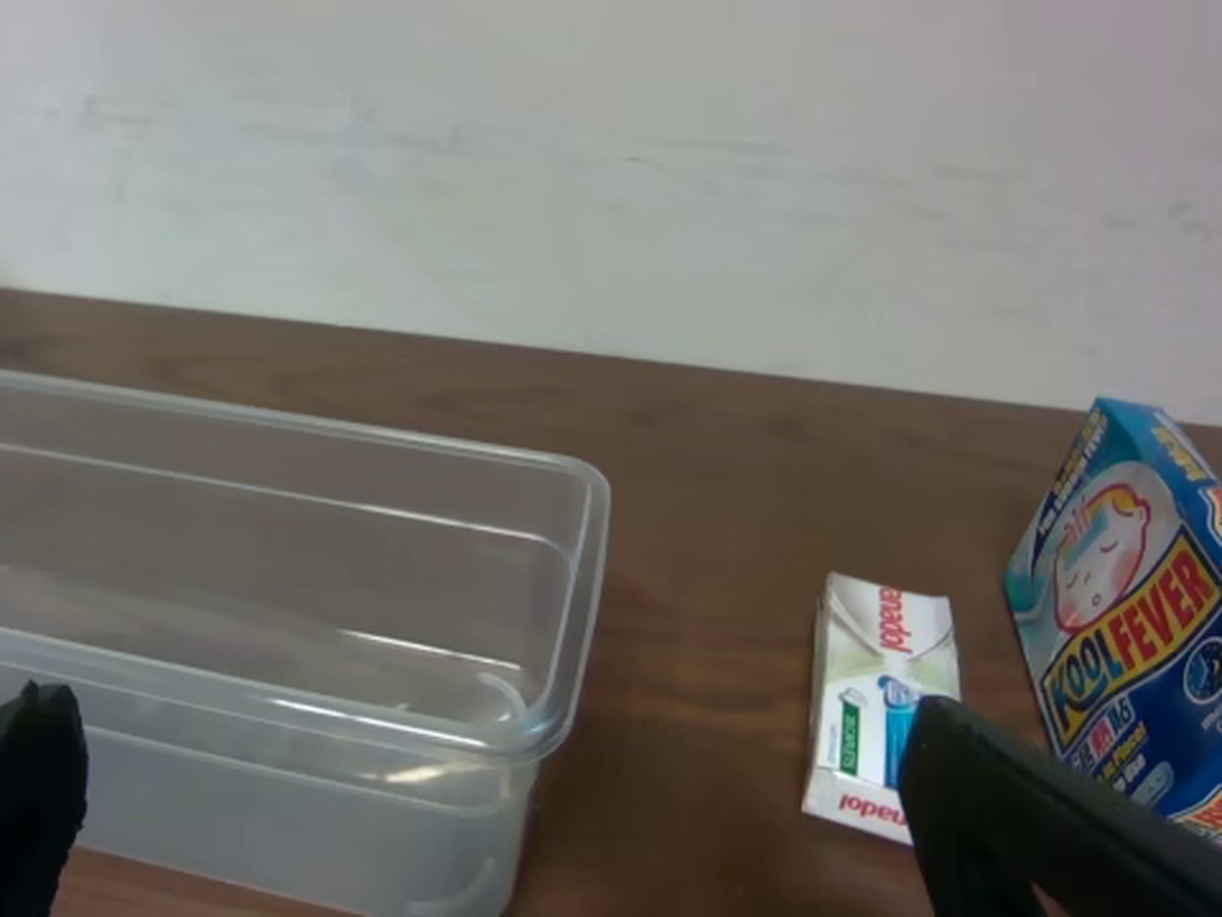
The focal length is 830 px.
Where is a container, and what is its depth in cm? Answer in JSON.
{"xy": [299, 587], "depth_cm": 34.8}
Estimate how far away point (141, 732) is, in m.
0.217
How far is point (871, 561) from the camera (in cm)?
41.5
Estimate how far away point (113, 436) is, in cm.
33.0
